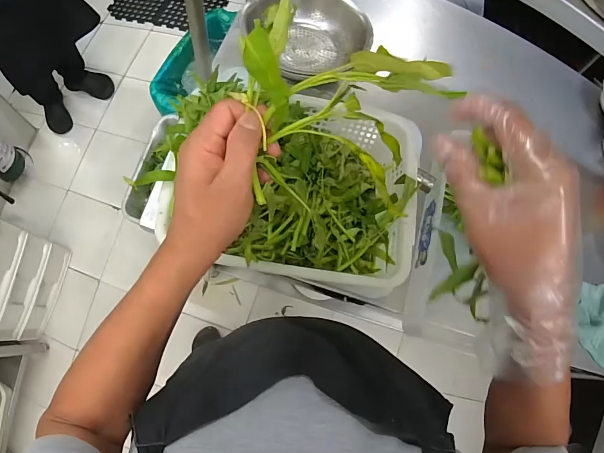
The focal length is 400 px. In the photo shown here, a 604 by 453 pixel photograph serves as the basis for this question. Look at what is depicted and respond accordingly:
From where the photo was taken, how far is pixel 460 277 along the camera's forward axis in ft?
1.095

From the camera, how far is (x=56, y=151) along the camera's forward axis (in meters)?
1.442

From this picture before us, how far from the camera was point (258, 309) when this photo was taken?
1426 millimetres

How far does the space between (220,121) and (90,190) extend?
139.5 cm

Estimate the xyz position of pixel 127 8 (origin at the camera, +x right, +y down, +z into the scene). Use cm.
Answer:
(-84.7, -112.6, 164.2)

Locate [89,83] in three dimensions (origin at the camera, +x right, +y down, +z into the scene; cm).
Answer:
(-90.5, -63.6, 145.8)

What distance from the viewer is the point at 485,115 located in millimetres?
221

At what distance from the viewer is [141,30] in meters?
1.598

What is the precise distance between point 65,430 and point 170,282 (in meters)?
0.185

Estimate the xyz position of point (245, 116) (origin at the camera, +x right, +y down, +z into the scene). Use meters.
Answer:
(-0.043, -0.087, 0.303)

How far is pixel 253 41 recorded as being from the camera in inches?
10.22

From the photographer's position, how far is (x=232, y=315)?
4.607 ft

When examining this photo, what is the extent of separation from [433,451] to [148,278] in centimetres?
26.6

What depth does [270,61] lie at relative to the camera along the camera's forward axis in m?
0.274

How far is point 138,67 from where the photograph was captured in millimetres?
1557

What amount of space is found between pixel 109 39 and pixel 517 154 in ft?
6.345

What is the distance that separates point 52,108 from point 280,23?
163.5 centimetres
